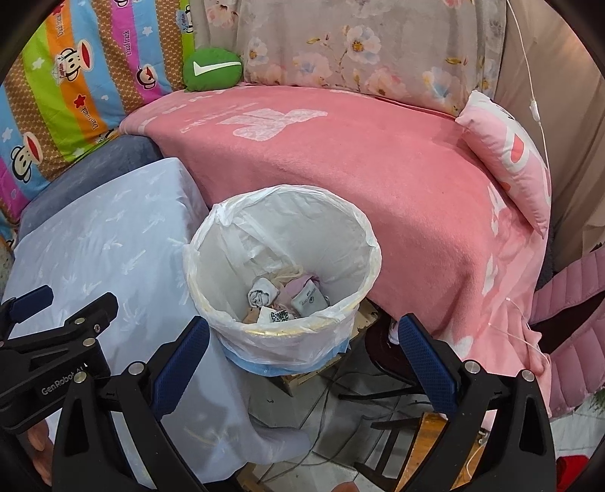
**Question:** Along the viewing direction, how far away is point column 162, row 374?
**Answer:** Its depth is about 2.5 inches.

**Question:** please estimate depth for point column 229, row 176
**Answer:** Roughly 19.4 inches from the viewpoint.

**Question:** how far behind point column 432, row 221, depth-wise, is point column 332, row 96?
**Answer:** 16.7 inches.

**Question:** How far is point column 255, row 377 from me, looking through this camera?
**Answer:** I'd say 32.5 inches.

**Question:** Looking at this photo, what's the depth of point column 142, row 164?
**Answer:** About 27.6 inches from the camera.

